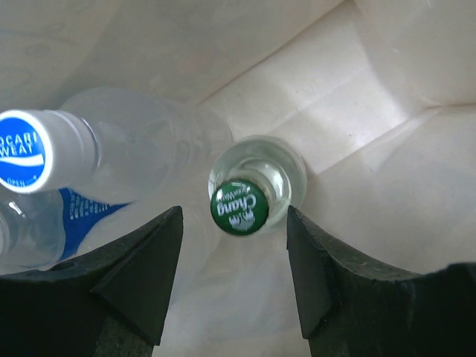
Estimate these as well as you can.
### Should the camera swing left or right to carry the bottle cap near (48, 150) away from the centre of the view?
Right

### From the camera's view, which of left or right makes the statement 'the green-capped bottle near (256, 178) lies to the ___ of the bottle cap near (48, 150)' untrue?
Left

### Suppose the photo is turned upside down. Does the green cap near (239, 204) end up nearer the top than the bottle cap near (48, 150)?
Yes

